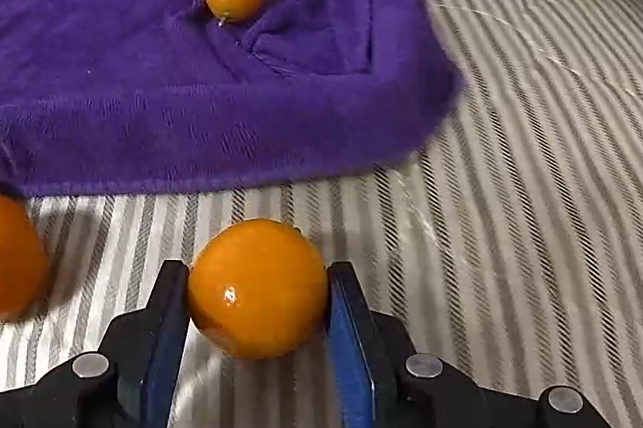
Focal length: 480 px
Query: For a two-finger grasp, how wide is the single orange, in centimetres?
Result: 3.2 centimeters.
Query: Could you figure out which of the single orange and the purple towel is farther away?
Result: The purple towel.
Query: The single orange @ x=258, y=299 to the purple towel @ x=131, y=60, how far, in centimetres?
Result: 14.6 centimeters.
